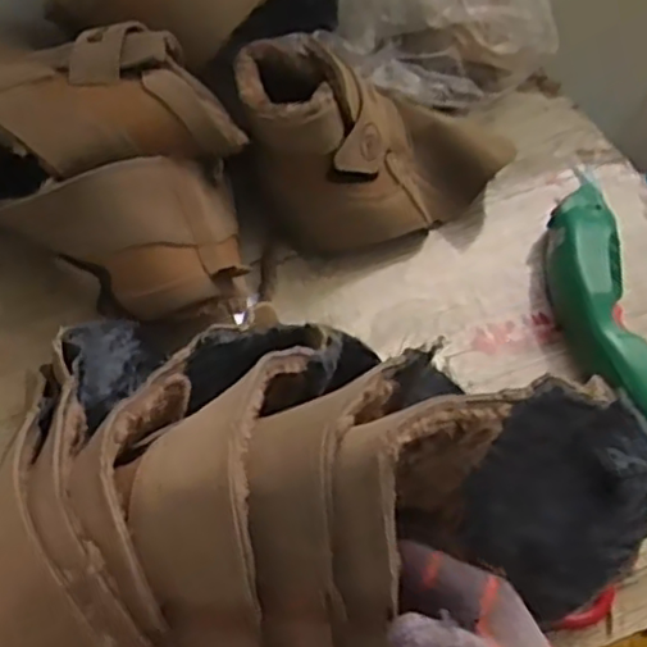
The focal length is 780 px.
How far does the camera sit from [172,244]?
519 millimetres

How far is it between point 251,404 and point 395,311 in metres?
0.27

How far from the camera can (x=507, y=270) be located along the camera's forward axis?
0.68 metres

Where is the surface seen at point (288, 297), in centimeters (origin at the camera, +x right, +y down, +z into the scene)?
(-3.0, -1.9, 62.5)

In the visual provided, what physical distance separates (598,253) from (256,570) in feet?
1.28

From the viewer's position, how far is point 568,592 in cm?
46.0

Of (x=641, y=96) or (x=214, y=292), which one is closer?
(x=214, y=292)

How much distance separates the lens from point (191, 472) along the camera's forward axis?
351 millimetres

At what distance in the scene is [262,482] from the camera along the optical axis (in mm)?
354

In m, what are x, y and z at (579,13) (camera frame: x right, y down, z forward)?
(0.432, -0.537, 1.505)

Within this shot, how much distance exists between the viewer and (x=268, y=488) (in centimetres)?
35.3

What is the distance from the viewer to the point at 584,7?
4.891ft

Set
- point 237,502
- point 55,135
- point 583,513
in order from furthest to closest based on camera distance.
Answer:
point 55,135 → point 583,513 → point 237,502

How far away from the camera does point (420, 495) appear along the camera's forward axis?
41.8cm

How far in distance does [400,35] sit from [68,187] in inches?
15.34

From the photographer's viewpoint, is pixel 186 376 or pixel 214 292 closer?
pixel 186 376

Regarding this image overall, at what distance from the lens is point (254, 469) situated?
1.169 ft

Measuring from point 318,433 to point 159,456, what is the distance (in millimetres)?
77

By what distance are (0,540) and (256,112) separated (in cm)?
35.7

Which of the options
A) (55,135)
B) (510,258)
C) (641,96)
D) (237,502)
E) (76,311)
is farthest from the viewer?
(641,96)

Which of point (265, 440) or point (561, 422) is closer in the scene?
point (265, 440)

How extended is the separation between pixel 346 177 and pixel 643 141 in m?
1.14

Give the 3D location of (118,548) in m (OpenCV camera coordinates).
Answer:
(-0.095, 0.106, 0.347)
